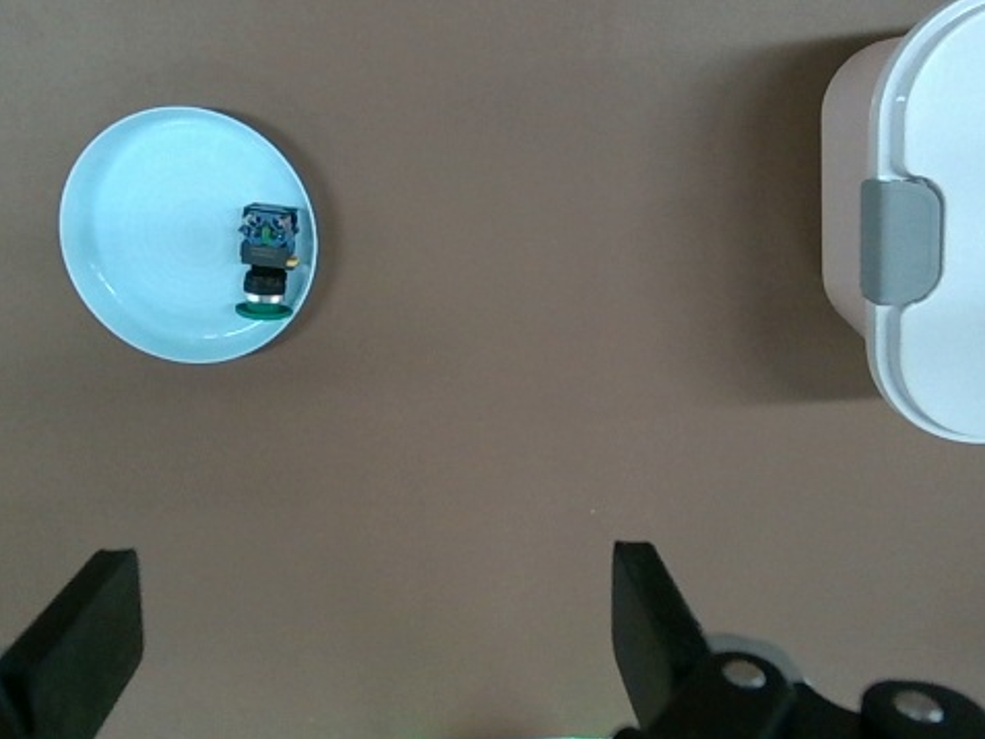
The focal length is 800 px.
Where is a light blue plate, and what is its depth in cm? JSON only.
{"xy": [157, 190], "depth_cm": 57.4}
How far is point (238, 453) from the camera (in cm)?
62.1
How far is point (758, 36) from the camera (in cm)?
52.6
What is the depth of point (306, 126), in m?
0.559
